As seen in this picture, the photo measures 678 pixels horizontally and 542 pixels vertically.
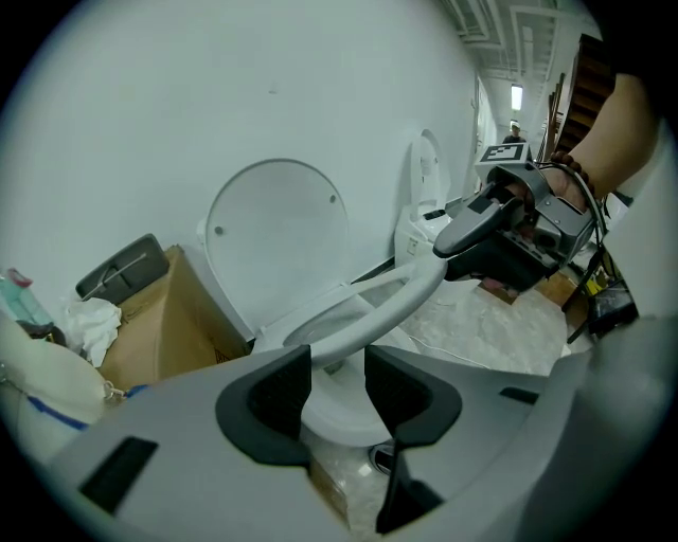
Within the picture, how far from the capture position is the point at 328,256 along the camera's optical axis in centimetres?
47.2

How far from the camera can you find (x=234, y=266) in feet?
1.029

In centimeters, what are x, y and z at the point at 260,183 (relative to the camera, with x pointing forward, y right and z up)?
(28.5, -15.9, 17.5)

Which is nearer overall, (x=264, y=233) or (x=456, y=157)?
(x=264, y=233)

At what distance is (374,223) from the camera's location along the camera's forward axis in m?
0.949

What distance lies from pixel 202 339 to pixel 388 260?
1231mm

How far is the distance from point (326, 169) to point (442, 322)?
42.48 inches

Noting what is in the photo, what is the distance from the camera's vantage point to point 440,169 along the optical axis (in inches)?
36.43

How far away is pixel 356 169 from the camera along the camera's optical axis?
2.221 feet

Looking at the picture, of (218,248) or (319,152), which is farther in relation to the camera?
(319,152)

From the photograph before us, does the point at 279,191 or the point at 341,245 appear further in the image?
the point at 341,245

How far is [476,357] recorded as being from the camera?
69.4cm

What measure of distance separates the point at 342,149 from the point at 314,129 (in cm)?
15.5

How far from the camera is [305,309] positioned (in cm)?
47.8

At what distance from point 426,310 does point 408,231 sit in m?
0.540

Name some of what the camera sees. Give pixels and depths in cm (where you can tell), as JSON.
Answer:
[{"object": "white toilet seat", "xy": [371, 311]}, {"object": "raised lid", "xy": [278, 228], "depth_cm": 34.7}]

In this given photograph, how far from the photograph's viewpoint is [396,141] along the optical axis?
0.736 meters

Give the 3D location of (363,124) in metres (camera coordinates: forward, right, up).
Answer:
(0.573, 0.116, 0.659)
